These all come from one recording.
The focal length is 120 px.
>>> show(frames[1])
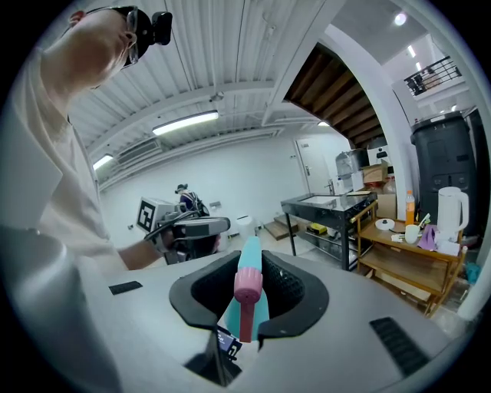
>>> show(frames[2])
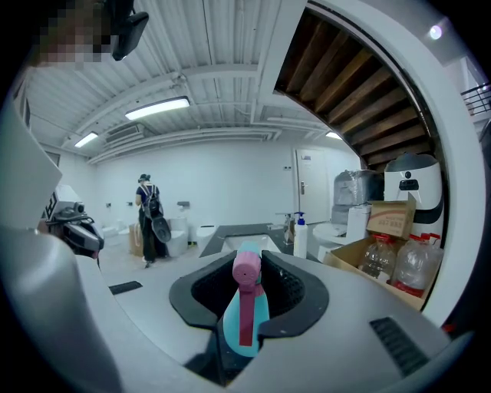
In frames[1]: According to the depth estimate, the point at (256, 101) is 201 cm from the camera.
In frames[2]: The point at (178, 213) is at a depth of 248 cm.
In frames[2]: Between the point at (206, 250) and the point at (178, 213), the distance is 246 cm.
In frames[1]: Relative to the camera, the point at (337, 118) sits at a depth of 181 cm.
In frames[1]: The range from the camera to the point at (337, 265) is 106 cm.
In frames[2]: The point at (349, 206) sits 109 cm from the camera.
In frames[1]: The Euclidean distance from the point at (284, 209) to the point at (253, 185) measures 171 cm.
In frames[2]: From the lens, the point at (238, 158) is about 264 cm away.
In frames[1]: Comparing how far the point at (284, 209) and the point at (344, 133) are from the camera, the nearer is the point at (284, 209).
